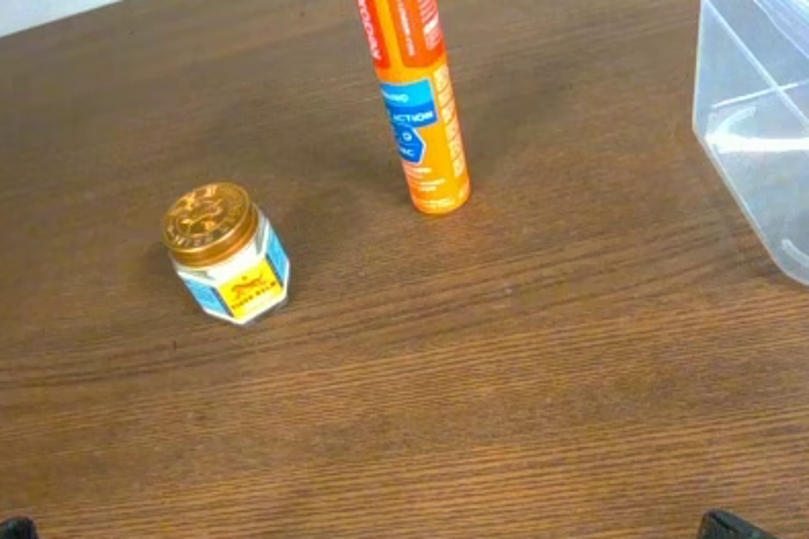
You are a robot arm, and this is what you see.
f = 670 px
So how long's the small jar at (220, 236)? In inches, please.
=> Approx. 2.3 inches
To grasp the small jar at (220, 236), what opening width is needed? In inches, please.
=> Approx. 1.6 inches
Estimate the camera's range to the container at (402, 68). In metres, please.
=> Approx. 0.250 metres
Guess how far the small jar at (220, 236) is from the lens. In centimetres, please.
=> Approx. 26.1 centimetres
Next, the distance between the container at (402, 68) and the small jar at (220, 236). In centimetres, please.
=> Approx. 9.5 centimetres
